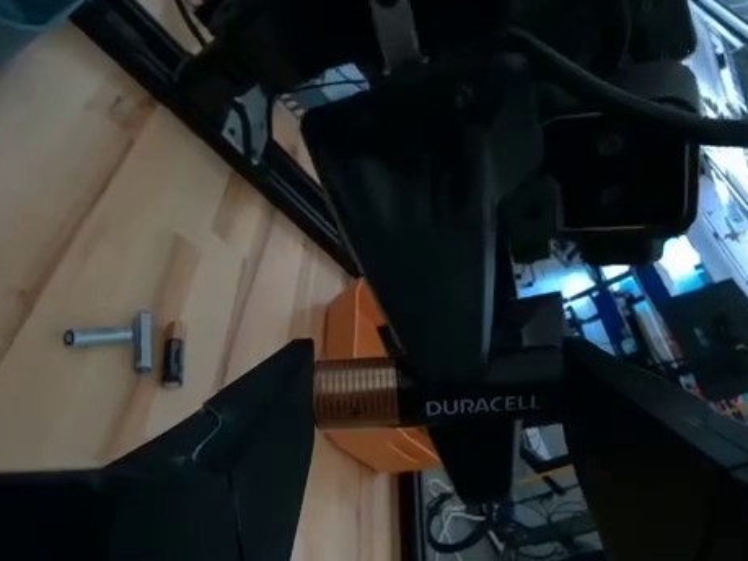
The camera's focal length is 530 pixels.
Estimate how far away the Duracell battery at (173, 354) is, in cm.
38.3
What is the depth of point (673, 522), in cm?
6.7
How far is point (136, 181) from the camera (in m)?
0.428
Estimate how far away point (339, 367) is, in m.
0.102
